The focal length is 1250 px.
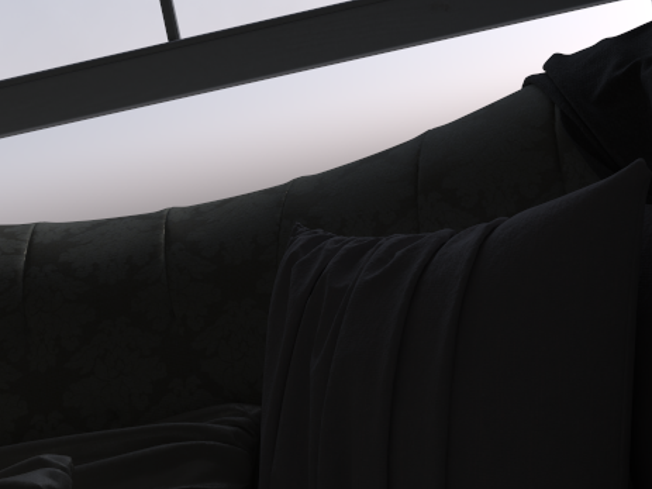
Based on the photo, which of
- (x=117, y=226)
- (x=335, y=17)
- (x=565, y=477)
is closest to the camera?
(x=565, y=477)

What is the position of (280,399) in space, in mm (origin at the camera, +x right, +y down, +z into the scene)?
(-52, 182, 1484)

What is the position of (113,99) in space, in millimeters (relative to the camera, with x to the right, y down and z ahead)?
(-400, -276, 2413)

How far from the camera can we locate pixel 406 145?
5.99 ft

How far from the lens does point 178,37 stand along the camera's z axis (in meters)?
2.40

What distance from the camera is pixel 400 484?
4.24 ft

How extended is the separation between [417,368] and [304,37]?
3.77ft

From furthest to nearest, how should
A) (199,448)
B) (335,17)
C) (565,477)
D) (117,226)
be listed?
(335,17)
(117,226)
(199,448)
(565,477)

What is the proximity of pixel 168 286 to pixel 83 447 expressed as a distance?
26cm

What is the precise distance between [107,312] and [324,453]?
21.1 inches

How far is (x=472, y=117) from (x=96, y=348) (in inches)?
24.4

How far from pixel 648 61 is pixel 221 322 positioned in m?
0.67

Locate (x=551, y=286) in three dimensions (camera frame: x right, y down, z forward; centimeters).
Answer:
(23, 4, 128)

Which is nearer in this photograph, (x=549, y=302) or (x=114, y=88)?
(x=549, y=302)

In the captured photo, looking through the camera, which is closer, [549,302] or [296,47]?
[549,302]

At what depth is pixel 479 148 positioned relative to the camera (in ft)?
5.62

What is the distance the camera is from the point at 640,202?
4.31 feet

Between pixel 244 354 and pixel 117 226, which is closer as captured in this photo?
pixel 244 354

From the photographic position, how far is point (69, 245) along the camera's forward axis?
1.88 metres

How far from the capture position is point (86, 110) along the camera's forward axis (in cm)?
242

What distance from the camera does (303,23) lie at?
2334 millimetres

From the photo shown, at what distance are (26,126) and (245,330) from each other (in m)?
0.93

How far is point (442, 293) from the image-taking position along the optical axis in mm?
1339
